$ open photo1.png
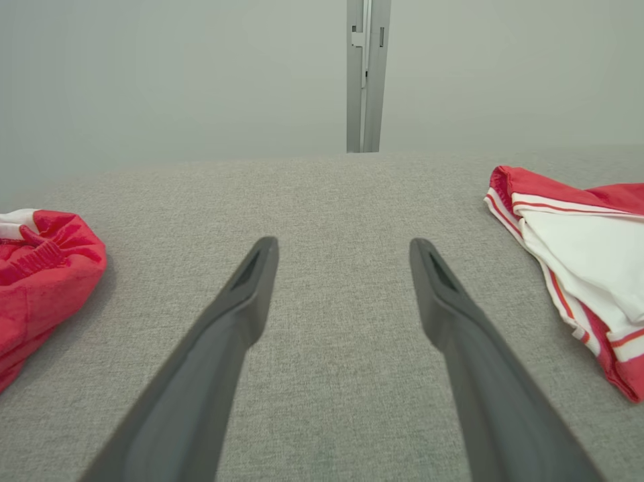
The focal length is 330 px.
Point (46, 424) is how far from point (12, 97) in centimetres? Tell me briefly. It's about 78.0 centimeters.
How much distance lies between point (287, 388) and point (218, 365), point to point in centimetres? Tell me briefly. Around 13.4 centimeters.
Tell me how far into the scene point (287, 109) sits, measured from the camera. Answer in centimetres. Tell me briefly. The camera is 71.6 centimeters from point (287, 109).
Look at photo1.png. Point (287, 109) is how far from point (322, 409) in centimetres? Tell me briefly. Best guess: 66.3 centimeters.
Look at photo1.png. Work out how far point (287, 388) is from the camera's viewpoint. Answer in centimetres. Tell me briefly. Around 18.8 centimeters.
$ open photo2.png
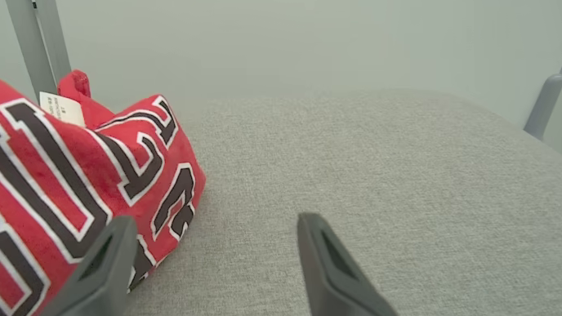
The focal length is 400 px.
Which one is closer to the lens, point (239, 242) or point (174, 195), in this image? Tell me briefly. Point (174, 195) sits closer.
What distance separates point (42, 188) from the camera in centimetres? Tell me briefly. That's 13.3 centimeters.
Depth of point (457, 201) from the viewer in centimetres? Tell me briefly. Maybe 30.5 centimeters.
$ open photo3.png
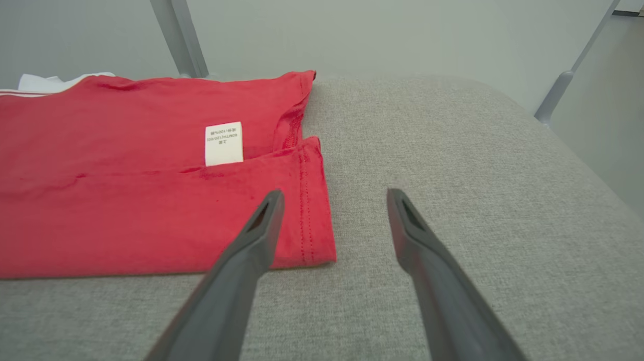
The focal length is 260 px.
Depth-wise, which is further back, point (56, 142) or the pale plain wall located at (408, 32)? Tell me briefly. The pale plain wall located at (408, 32), it's more distant.
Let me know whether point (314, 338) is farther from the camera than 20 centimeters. No
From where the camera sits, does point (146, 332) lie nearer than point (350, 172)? Yes
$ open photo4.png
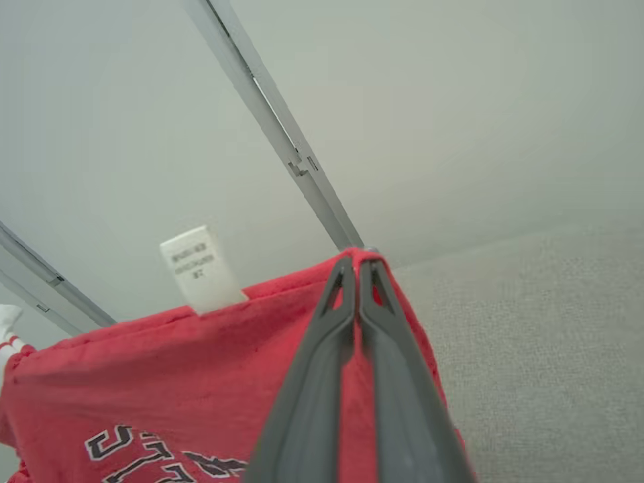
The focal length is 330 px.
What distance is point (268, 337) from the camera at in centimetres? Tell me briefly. About 15.2 centimeters from the camera.
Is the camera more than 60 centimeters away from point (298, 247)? Yes
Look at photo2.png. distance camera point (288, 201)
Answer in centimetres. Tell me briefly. Somewhere near 28.1 centimeters.
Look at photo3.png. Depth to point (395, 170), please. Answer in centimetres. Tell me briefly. It's 20.8 centimeters away.
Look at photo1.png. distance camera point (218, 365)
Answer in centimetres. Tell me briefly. 6.7 centimeters or so.
